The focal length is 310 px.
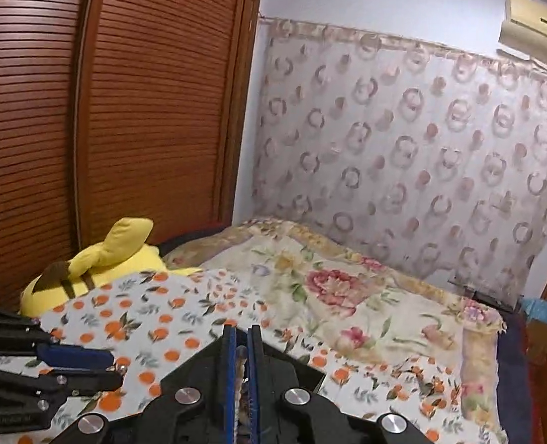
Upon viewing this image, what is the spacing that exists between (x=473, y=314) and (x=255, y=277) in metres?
0.97

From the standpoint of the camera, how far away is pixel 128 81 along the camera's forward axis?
84.5 centimetres

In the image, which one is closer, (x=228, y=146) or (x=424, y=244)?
(x=228, y=146)

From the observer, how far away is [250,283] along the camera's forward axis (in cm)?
106.9

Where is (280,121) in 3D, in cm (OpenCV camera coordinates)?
(6.1, -75.5, 223.7)

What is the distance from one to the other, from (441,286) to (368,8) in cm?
199.4

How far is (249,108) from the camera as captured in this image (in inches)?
88.87

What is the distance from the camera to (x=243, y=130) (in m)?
2.19

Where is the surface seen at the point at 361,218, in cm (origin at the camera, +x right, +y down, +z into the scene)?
(61.7, -3.5, 211.2)

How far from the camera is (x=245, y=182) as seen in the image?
8.054 feet

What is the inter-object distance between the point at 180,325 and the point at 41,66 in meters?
0.79

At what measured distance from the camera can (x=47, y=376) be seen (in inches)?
5.32

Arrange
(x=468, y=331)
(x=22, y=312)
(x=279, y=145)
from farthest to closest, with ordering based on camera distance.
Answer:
(x=279, y=145)
(x=468, y=331)
(x=22, y=312)

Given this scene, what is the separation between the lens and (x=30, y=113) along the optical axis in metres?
0.62

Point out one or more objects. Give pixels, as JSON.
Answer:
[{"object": "necklace", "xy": [241, 366]}]

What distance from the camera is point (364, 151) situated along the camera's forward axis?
2.01 meters

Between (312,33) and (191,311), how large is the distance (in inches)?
85.91

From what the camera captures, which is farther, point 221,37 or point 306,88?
point 306,88
